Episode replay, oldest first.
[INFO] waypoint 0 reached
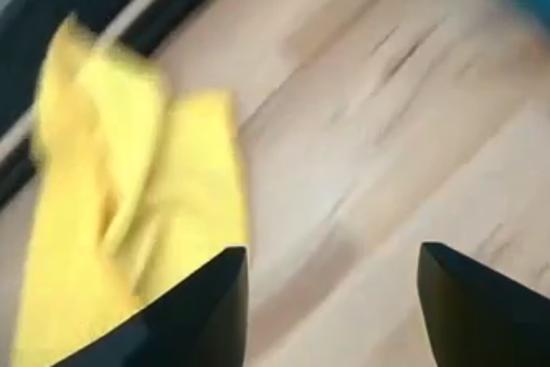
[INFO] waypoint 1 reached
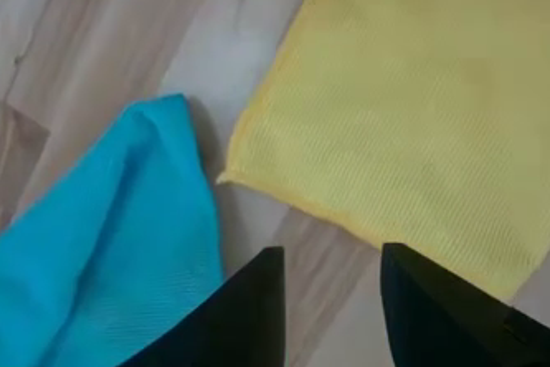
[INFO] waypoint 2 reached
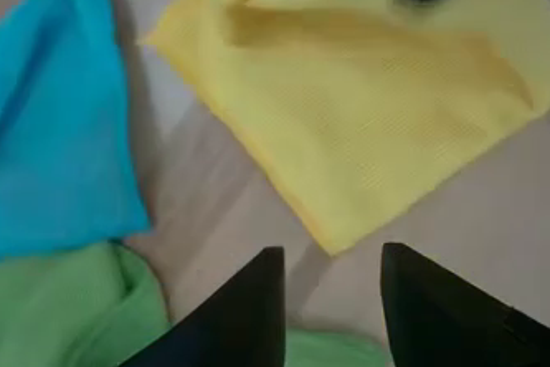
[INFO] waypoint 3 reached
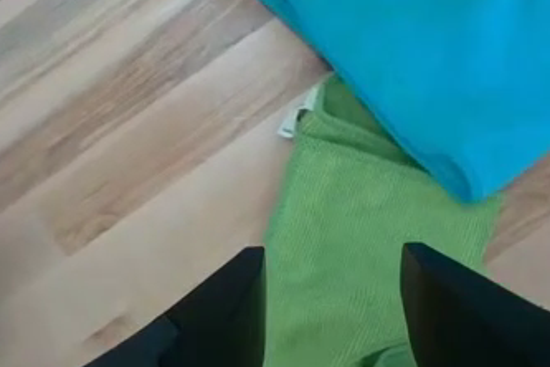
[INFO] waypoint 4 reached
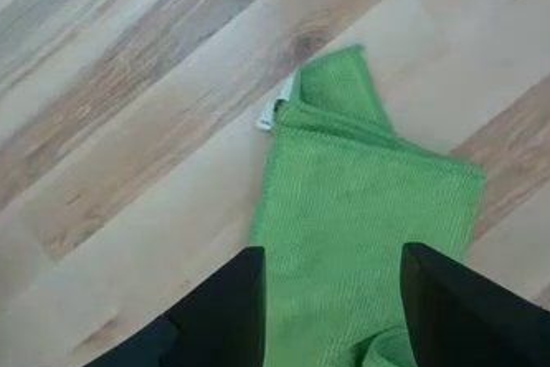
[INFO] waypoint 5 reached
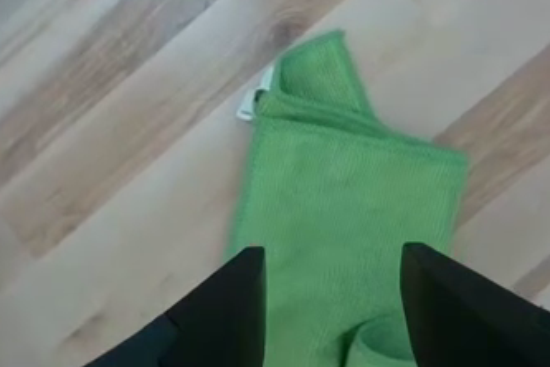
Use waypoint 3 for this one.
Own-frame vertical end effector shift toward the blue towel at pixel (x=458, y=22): Up
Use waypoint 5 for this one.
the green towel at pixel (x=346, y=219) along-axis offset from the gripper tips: 6 in
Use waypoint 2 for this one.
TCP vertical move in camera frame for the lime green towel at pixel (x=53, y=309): Down
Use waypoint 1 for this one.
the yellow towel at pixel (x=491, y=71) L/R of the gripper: Right
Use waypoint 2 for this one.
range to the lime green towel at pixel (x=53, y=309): 10 in
